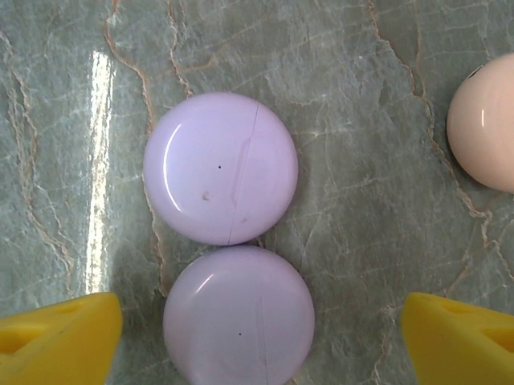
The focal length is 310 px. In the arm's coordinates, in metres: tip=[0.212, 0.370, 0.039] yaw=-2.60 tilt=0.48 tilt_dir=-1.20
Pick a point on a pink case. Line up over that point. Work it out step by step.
Pink case: at (485, 120)
Spot straight below the gripper: (260, 302)
Error right in the picture ~ 0.075 m
Error up in the picture ~ 0.059 m
Picture right, in the arm's axes = (cos(yaw), sin(yaw)) = (cos(-2.60), sin(-2.60)) = (-0.857, -0.516)
Picture up, in the arm's axes = (-sin(yaw), cos(yaw)) = (0.516, -0.857)
Move = error right * picture right + error up * picture up = 0.075 * (-0.857, -0.516) + 0.059 * (0.516, -0.857) = (-0.034, -0.089) m
Target = tip + move = (0.212, 0.370) + (-0.034, -0.089) = (0.178, 0.281) m
Length of the move = sqrt((-0.034)**2 + (-0.089)**2) = 0.095 m
Lined up before moving (within 0.02 m)? 0.095 >= 0.02, so no
